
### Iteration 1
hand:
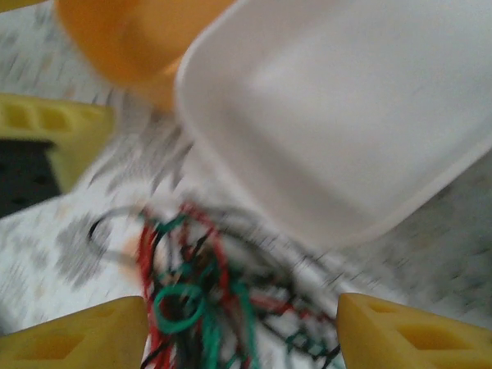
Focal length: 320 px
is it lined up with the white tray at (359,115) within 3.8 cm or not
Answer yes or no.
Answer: No

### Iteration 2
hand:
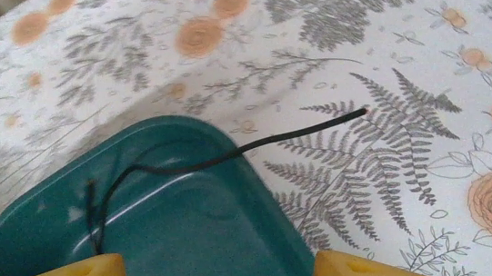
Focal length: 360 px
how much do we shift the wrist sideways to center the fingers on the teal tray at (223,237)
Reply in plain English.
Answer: That's 0.5 cm right.
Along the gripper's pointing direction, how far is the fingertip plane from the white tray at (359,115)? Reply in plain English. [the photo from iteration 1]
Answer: 16.2 cm along the approach axis.
